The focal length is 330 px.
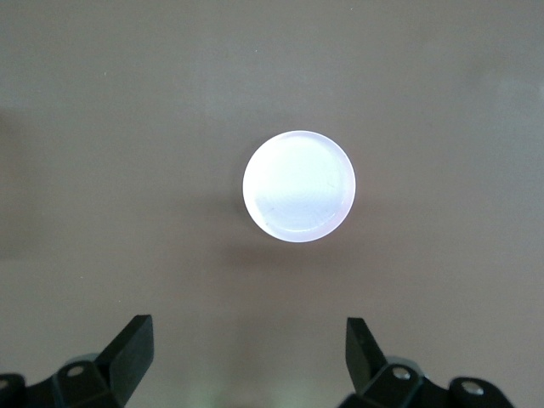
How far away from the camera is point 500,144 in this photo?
0.55 meters

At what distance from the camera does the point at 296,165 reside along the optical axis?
0.55 m

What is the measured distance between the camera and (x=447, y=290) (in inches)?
23.66

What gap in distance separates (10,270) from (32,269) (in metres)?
0.04

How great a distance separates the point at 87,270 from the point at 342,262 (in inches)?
17.78

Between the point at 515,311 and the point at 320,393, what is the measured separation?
0.40 m

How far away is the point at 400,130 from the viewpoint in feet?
1.78

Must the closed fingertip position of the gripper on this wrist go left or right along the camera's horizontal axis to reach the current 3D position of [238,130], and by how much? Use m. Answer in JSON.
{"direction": "left", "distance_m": 0.048}

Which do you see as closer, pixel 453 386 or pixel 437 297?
pixel 453 386

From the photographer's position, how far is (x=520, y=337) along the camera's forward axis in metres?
0.62

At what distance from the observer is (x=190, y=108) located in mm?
530

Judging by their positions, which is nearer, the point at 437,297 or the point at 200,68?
the point at 200,68

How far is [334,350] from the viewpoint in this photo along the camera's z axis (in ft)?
2.03

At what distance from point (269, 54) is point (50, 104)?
360 mm

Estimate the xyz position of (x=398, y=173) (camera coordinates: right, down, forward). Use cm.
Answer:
(21.1, -5.4, 55.7)

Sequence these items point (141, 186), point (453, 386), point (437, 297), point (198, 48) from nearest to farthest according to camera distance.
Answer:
point (453, 386) → point (198, 48) → point (141, 186) → point (437, 297)

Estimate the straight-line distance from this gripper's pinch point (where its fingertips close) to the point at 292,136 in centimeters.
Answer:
40.8

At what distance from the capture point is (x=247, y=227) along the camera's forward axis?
571mm

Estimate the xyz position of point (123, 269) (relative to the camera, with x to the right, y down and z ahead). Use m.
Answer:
(-0.266, 0.113, 0.580)

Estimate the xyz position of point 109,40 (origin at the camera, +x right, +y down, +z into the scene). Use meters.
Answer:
(-0.257, -0.257, 0.508)

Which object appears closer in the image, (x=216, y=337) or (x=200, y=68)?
(x=200, y=68)

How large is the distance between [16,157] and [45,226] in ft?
0.40

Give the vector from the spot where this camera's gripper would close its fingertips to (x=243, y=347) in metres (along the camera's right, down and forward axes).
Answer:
(-0.047, 0.207, 0.451)

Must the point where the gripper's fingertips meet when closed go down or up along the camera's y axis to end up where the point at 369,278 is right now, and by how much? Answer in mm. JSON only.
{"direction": "down", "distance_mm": 72}

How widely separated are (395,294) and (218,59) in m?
0.51

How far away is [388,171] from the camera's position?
0.56 meters

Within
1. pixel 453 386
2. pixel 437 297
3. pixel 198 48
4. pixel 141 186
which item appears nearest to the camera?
pixel 453 386
